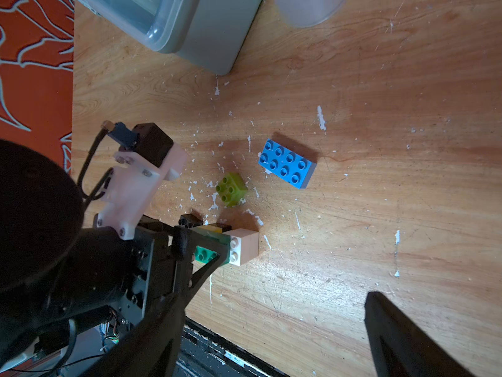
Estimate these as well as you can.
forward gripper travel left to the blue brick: 16 centimetres
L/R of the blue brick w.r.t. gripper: Right
